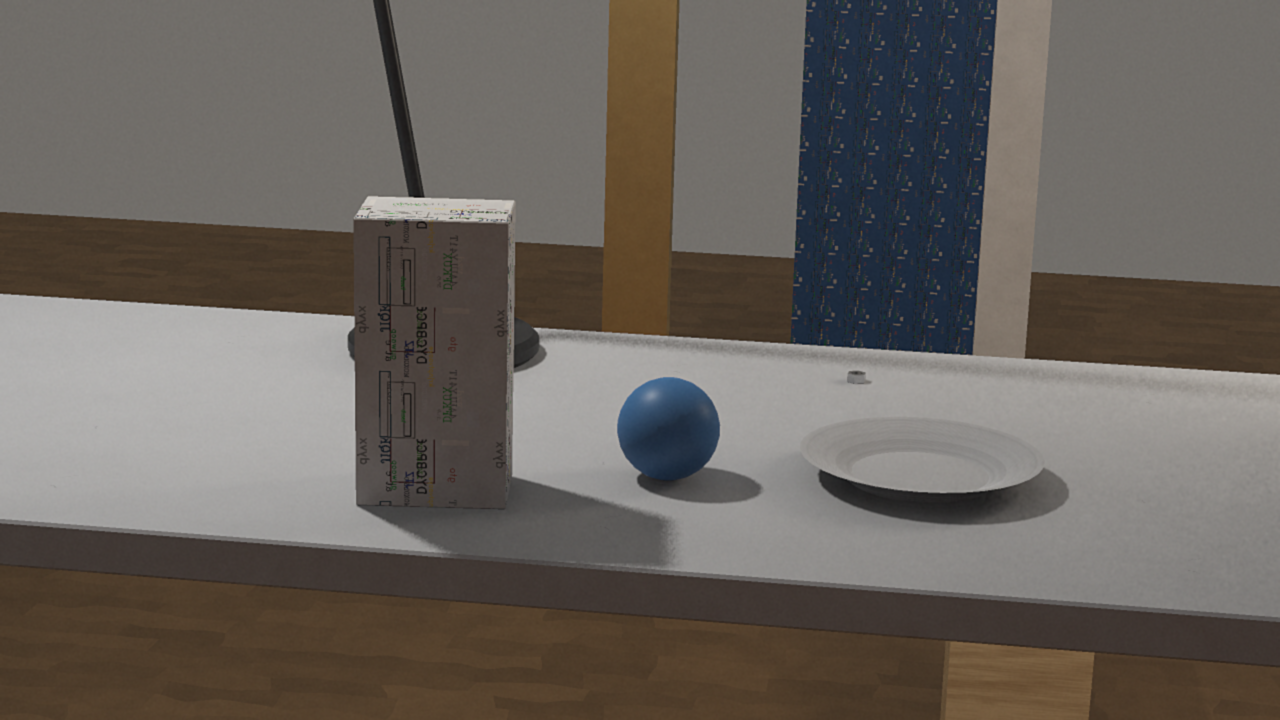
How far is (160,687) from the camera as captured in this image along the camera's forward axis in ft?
10.720

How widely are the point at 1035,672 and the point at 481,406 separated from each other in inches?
59.84

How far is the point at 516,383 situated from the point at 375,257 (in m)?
0.327

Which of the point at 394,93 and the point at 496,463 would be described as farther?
the point at 394,93

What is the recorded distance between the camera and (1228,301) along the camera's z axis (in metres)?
5.744

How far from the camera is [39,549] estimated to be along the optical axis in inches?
52.44

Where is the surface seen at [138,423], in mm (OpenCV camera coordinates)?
(-345, 44, 1521)

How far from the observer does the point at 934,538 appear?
134.3 centimetres

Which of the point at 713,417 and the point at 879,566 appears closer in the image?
the point at 879,566

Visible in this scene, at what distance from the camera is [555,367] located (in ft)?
5.524

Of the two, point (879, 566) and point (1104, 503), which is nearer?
point (879, 566)

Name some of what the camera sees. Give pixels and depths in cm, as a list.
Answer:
- box [434,352]: 134.5 cm

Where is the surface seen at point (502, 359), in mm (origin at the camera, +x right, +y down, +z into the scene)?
(-84, 0, 1346)

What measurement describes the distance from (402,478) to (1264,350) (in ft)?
13.925

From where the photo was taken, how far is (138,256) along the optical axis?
5.901m

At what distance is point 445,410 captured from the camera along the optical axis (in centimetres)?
135.5

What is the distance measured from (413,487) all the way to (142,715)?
76.47 inches

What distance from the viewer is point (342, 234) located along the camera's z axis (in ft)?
20.419
